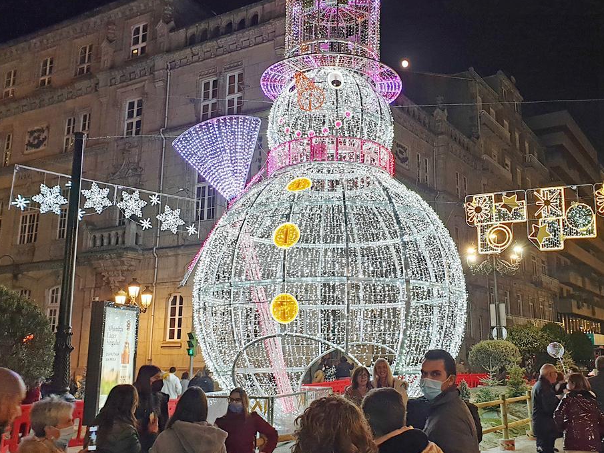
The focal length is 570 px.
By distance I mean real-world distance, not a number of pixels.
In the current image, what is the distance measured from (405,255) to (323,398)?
7300 millimetres

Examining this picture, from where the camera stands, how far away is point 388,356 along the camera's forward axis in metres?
11.3

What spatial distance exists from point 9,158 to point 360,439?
31.6 m

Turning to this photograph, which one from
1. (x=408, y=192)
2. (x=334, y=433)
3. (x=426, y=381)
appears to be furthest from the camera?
(x=408, y=192)

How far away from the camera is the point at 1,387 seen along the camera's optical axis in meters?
3.01

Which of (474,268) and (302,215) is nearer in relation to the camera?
(302,215)

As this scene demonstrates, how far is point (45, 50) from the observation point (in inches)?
1209

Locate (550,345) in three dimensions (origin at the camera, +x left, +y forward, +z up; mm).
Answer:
(-6787, 15199, -3259)

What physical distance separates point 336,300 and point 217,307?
7.86 ft

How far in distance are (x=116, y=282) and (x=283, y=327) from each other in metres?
13.5

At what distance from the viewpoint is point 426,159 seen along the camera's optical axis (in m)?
28.3

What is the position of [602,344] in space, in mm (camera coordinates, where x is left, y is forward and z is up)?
(-26682, 49131, -10483)

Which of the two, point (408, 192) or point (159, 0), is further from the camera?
point (159, 0)

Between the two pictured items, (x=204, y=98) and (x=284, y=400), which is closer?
(x=284, y=400)

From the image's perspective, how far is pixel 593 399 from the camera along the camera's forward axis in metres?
6.08

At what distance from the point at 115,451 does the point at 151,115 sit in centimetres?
2280

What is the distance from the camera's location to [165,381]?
11.2 m

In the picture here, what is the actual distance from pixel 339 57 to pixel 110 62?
2041 centimetres

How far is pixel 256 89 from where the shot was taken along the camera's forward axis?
2220 centimetres

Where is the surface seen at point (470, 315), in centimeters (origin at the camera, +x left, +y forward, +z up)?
(-890, 2975, -470)

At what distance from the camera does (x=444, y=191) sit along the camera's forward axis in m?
28.9

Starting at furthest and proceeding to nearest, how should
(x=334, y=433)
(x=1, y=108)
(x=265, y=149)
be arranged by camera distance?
1. (x=1, y=108)
2. (x=265, y=149)
3. (x=334, y=433)

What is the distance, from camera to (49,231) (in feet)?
88.3
